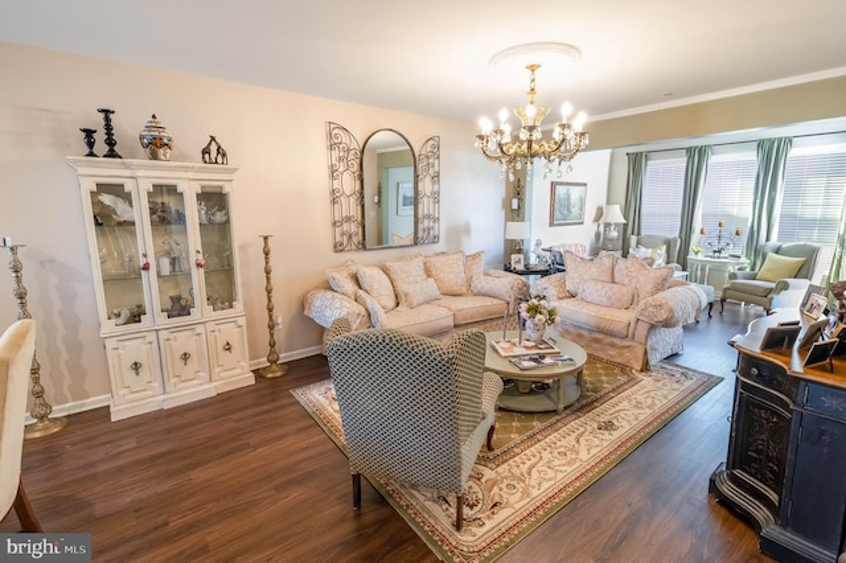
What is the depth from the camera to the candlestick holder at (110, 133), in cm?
294.5
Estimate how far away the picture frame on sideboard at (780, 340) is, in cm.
194.9
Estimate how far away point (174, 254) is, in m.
3.332
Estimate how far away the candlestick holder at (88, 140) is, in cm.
286.6
